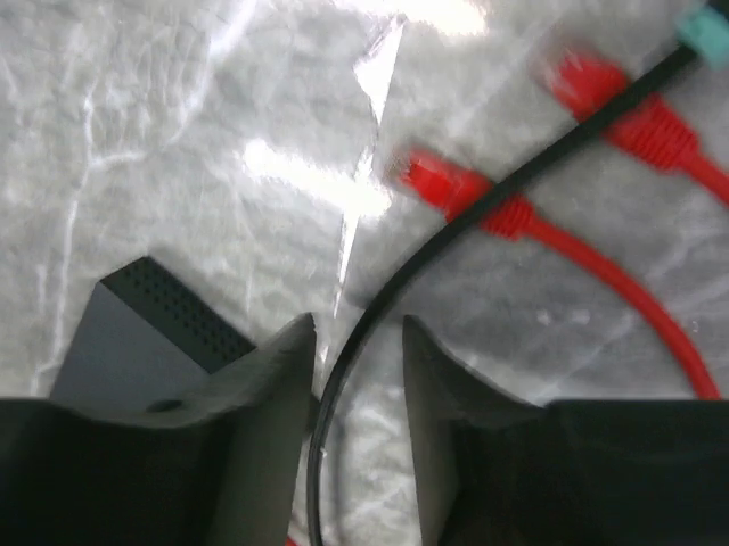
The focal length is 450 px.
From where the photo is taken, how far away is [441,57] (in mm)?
120

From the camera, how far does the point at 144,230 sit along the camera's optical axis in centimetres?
18.1

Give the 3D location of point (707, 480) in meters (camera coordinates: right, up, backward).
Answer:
(0.023, -0.014, -0.031)

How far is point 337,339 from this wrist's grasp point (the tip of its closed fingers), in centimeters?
2.7

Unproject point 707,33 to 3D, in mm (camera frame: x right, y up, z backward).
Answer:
(69, 49, -92)

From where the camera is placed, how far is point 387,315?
162 mm

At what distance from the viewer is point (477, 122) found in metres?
0.12

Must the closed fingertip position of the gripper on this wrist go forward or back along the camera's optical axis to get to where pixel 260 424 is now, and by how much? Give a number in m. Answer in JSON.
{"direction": "back", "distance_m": 0.067}

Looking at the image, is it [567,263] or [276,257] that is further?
[276,257]

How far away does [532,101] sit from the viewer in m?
0.12

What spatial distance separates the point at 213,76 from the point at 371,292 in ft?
0.29

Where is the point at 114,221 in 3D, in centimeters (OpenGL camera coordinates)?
(-10.7, 2.1, -18.4)

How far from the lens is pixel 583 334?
0.463ft

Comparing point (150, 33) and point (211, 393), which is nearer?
point (211, 393)

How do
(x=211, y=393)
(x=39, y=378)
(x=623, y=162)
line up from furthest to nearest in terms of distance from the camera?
1. (x=39, y=378)
2. (x=623, y=162)
3. (x=211, y=393)

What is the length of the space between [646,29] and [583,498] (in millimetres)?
114

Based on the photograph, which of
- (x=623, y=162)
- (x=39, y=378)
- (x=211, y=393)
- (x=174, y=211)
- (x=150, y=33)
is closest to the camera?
(x=211, y=393)

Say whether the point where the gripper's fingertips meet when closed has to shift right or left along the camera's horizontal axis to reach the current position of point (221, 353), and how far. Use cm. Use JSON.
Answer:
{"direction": "left", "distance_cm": 5.4}

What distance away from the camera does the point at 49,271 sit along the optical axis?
21.2cm

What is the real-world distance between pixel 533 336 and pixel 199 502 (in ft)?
0.38

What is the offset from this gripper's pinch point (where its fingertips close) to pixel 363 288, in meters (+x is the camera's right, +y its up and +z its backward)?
(0.002, 0.012, -0.010)

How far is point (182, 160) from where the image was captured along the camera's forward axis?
161mm

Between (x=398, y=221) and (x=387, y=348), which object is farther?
(x=387, y=348)

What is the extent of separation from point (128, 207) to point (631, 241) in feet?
0.59

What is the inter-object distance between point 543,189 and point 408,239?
4.4cm

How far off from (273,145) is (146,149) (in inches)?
2.12

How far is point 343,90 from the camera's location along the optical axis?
132 mm
